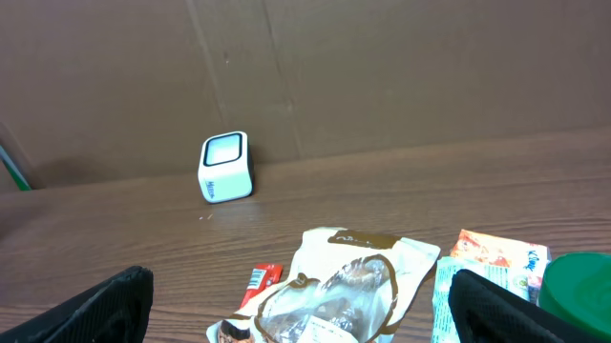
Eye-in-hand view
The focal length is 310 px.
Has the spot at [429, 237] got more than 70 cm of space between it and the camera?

no

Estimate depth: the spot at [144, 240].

The distance from the camera to the spot at [144, 240] is 49 cm.

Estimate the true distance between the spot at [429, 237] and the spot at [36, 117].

Straight-line distance, the spot at [429, 237] to the spot at [36, 117]: 94 cm.

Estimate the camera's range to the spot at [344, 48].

From where the picture was taken, the spot at [344, 48] is about 54 cm away.

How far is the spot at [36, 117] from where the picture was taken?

The spot at [36, 117] lies at roughly 77 cm from the camera.

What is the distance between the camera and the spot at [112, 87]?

In camera coordinates, the spot at [112, 87] has a depth of 68 cm.

